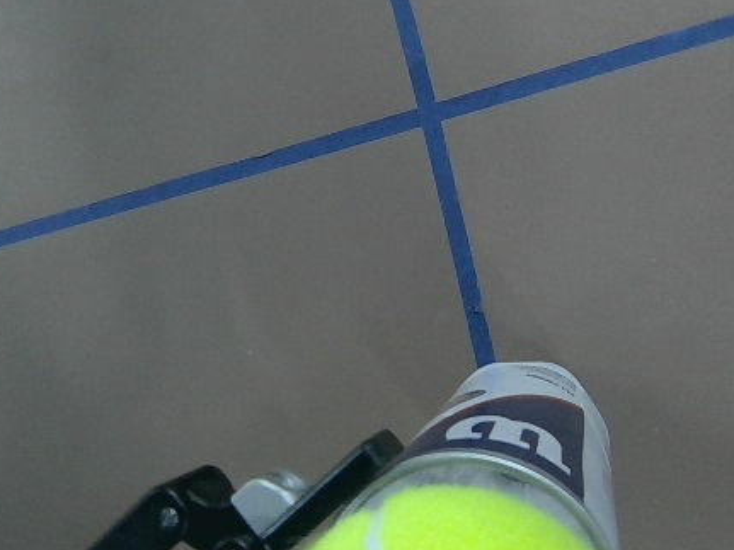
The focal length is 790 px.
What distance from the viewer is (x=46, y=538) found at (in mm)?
477

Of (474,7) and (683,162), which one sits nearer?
(683,162)

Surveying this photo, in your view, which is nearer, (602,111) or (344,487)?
(344,487)

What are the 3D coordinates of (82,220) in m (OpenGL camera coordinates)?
(-0.167, 0.032, -0.466)

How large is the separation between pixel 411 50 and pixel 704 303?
19.4 centimetres

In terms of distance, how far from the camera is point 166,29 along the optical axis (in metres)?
0.447

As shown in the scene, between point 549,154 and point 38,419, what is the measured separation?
13.16 inches

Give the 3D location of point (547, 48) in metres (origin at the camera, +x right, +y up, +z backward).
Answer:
(0.091, 0.114, -0.389)

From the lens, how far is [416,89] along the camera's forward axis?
1.339 feet

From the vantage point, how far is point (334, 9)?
41.9 centimetres

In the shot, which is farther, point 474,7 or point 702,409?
point 474,7

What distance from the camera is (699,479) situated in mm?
374

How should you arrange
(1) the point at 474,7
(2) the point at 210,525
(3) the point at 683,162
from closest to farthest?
1. (2) the point at 210,525
2. (3) the point at 683,162
3. (1) the point at 474,7

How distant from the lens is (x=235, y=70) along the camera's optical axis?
0.436 m

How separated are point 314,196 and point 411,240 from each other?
0.059m

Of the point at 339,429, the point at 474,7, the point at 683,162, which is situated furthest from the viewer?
the point at 339,429

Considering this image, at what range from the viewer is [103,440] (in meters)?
0.465

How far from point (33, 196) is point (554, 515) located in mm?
410

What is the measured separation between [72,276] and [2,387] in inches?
3.28

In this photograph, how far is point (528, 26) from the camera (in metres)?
0.391

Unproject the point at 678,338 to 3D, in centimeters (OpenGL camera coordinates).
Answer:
(15.0, -3.0, -37.5)

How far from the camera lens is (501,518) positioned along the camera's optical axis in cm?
13.7

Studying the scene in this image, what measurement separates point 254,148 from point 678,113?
0.725ft
